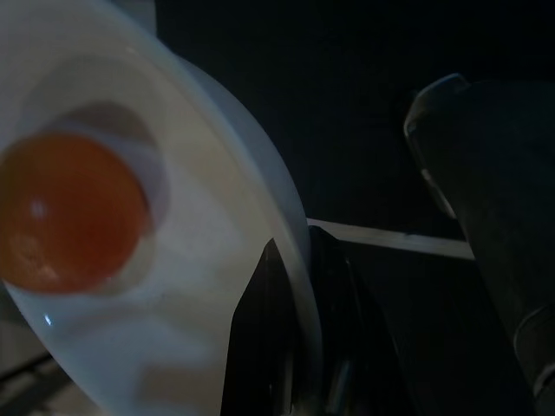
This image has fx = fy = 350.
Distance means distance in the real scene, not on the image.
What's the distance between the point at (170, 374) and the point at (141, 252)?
0.053m
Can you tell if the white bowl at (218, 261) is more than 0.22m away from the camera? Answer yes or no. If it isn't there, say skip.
no
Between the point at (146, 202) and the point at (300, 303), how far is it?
0.086m
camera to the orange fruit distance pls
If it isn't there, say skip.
0.114m
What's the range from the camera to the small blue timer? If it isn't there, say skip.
skip
